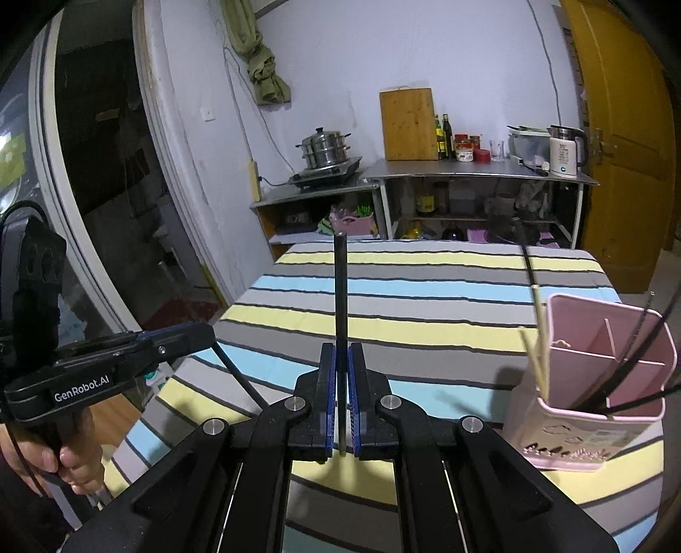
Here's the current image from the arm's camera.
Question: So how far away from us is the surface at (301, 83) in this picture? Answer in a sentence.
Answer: The surface at (301, 83) appears at a camera distance of 4.3 ft.

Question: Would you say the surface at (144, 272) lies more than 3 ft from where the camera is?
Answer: Yes.

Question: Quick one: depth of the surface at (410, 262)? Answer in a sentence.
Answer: The distance from the camera to the surface at (410, 262) is 1.7 ft.

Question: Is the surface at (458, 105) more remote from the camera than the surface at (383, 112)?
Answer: No.

